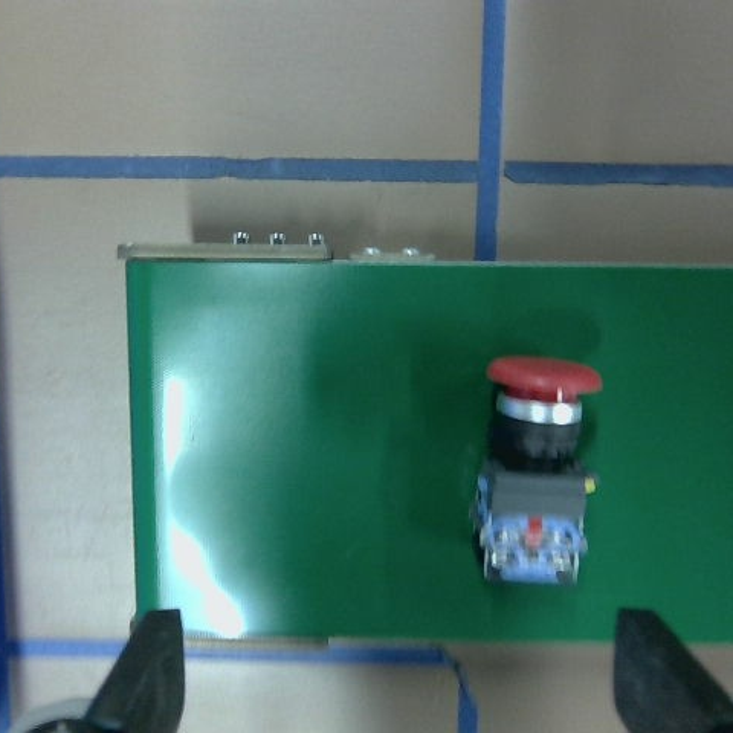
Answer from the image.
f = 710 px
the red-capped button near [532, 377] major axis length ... 4.1 cm
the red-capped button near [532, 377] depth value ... 26.2 cm
